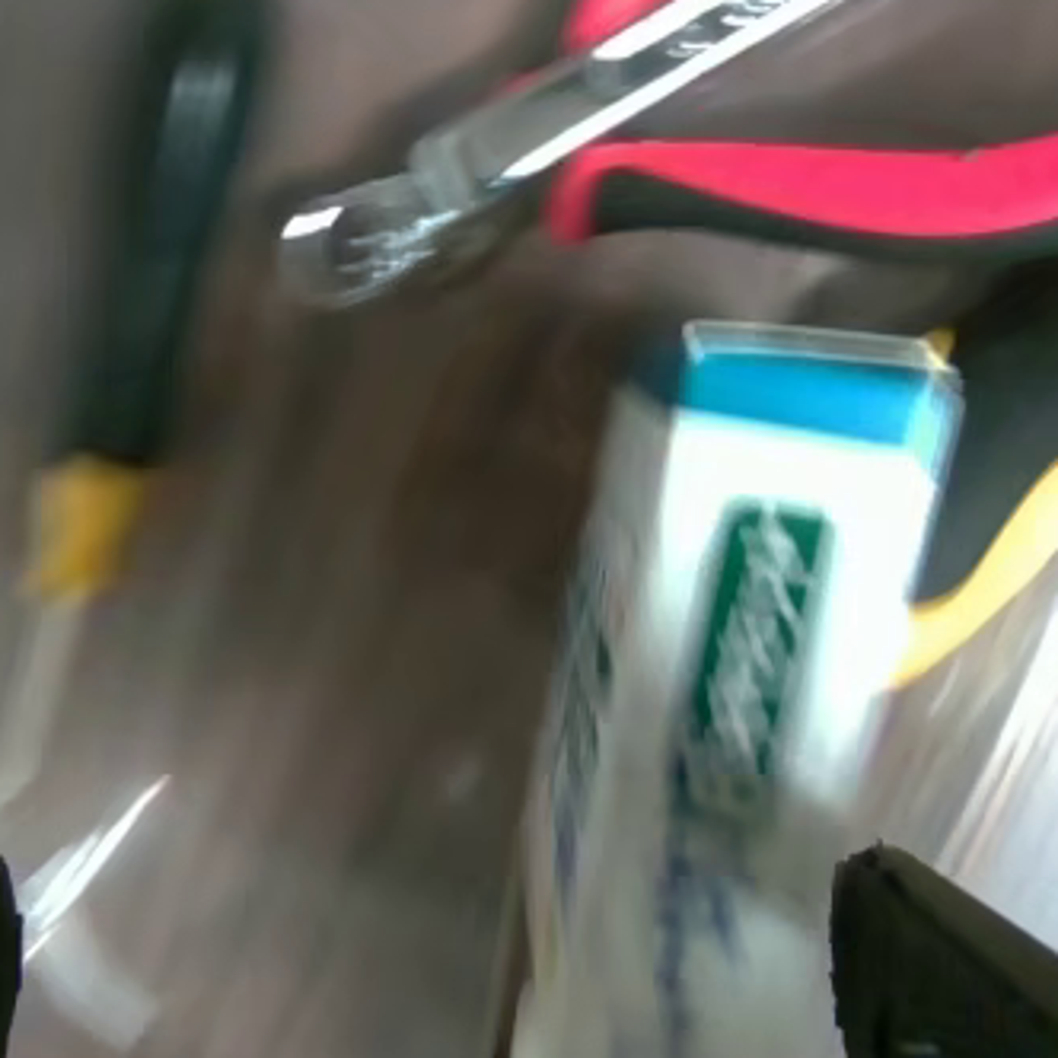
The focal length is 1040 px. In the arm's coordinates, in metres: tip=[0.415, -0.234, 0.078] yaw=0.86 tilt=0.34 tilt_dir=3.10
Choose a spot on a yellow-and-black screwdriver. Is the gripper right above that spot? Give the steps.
Yellow-and-black screwdriver: pixel (183, 122)
Going straight down, the gripper lands at: (556, 649)
Gap right in the picture ~ -0.058 m
Gap up in the picture ~ 0.082 m
Picture right, in the arm's axes = (cos(yaw), sin(yaw)) = (cos(0.86), sin(0.86)) = (0.652, 0.758)
Picture up, in the arm's axes = (-sin(yaw), cos(yaw)) = (-0.758, 0.652)
Move = gap right * picture right + gap up * picture up = -0.058 * (0.652, 0.758) + 0.082 * (-0.758, 0.652) = (-0.100, 0.010) m
Goal = tip + move = (0.415, -0.234) + (-0.100, 0.010) = (0.315, -0.224) m
Distance to move = sqrt((-0.100)**2 + 0.010**2) = 0.100 m
Lined up (within 0.02 m)? 0.100 >= 0.02, so no
